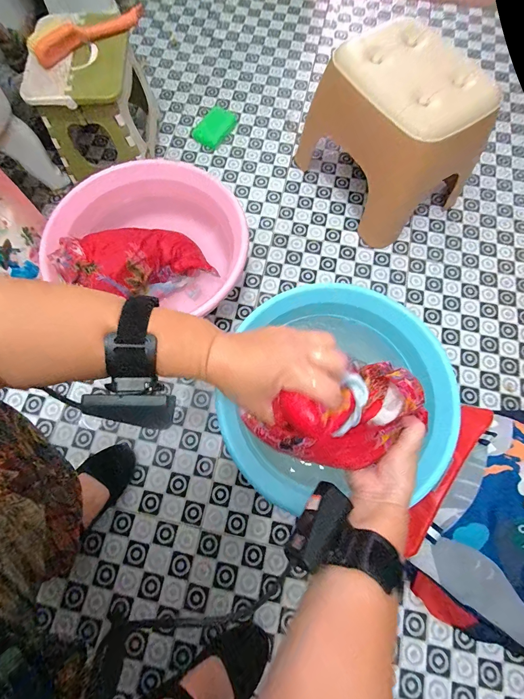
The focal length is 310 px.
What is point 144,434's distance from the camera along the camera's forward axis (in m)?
0.566

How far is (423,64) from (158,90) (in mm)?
660

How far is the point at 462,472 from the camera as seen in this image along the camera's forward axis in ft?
1.525

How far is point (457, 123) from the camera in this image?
515 mm

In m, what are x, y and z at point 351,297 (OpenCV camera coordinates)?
(0.145, -0.085, 0.508)

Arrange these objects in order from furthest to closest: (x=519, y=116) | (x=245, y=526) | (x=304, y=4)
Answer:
(x=304, y=4) > (x=519, y=116) > (x=245, y=526)

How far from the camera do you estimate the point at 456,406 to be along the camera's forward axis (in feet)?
1.495

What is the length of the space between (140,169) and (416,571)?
2.715 ft

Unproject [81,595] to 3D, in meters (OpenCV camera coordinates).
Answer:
(-0.287, 0.390, 0.498)

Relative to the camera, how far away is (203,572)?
1.655 feet

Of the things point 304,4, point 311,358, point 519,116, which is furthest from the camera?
point 304,4

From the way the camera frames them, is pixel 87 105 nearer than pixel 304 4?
Yes

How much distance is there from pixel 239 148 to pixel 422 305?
0.576m

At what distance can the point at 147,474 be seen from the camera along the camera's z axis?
547 mm

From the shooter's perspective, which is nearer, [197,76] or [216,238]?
[216,238]

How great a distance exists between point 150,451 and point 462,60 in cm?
87.0

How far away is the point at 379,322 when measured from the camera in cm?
52.3

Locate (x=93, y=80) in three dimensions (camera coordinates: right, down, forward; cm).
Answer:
(-30.9, -49.4, 57.5)

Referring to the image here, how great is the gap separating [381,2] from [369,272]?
973mm

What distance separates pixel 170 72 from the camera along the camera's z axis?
0.868 metres

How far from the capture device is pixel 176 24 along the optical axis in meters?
0.928

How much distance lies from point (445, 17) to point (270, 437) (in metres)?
1.388

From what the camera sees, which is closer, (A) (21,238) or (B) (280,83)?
(A) (21,238)
